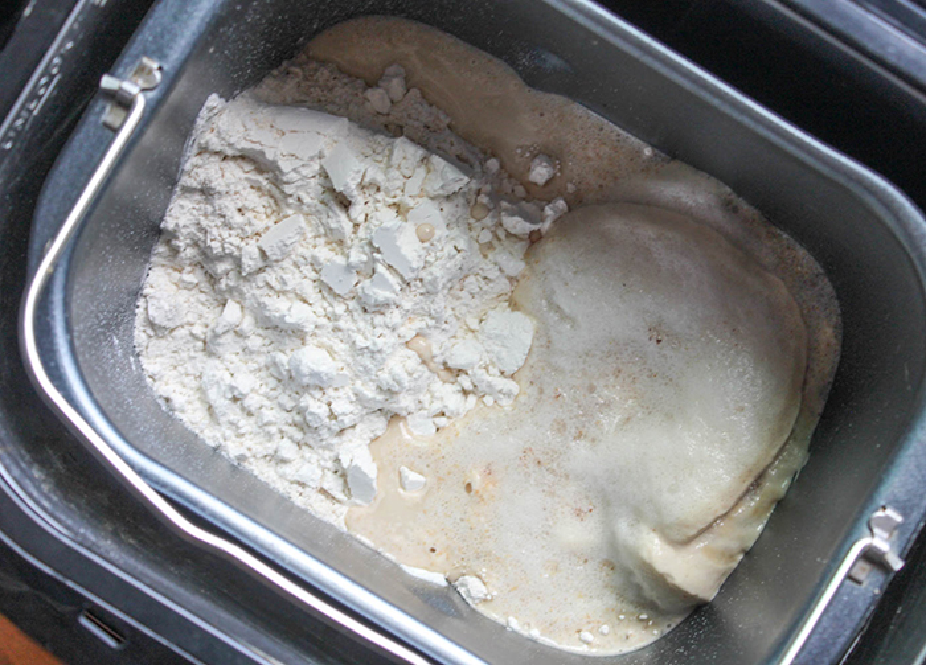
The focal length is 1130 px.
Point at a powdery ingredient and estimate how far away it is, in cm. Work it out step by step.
Position in the image: (331, 282)
Edge pixels: (263, 476), (402, 72)
Size in pixels = √((402 − 263)² + (476 − 72)²) = 427 px
Real size ≈ 11.2 cm
Distance from the camera = focal length × real size ÷ size in pixels = 1130 × 11.2 ÷ 427 = 29.6 cm
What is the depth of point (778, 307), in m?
0.302
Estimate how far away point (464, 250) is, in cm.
30.1
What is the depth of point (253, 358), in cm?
29.7
